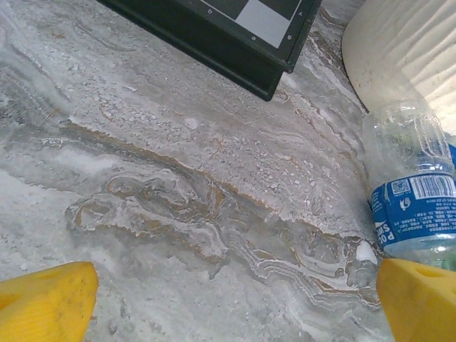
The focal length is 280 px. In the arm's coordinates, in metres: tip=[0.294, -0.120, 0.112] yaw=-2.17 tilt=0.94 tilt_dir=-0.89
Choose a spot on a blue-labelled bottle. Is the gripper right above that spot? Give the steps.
Blue-labelled bottle: pixel (413, 200)
Spot straight below the gripper: (179, 288)
Gap right in the image: about 0.158 m
Gap up in the image: about 0.061 m
Image right, in the arm's axes = (cos(yaw), sin(yaw)) = (cos(-2.17), sin(-2.17)) = (-0.564, -0.826)
Image up, in the arm's axes = (-sin(yaw), cos(yaw)) = (0.826, -0.564)
Move = gap right * image right + gap up * image up = 0.158 * (-0.564, -0.826) + 0.061 * (0.826, -0.564) = (-0.039, -0.165) m
Goal = tip + move = (0.294, -0.120) + (-0.039, -0.165) = (0.255, -0.285) m
Length of the move = sqrt((-0.039)^2 + (-0.165)^2) = 0.170 m
Lined up (within 0.02 m)? 0.170 >= 0.02, so no
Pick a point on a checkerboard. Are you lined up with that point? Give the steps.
Checkerboard: pixel (249, 36)
Spot straight below the gripper: (179, 288)
Gap right in the image: about 0.031 m
Gap up in the image: about 0.183 m
Image right, in the arm's axes = (cos(yaw), sin(yaw)) = (cos(-2.17), sin(-2.17)) = (-0.564, -0.826)
Image up, in the arm's axes = (-sin(yaw), cos(yaw)) = (0.826, -0.564)
Move = gap right * image right + gap up * image up = 0.031 * (-0.564, -0.826) + 0.183 * (0.826, -0.564) = (0.134, -0.129) m
Goal = tip + move = (0.294, -0.120) + (0.134, -0.129) = (0.428, -0.249) m
Length of the move = sqrt(0.134^2 + (-0.129)^2) = 0.186 m
Lined up (within 0.02 m)? 0.186 >= 0.02, so no
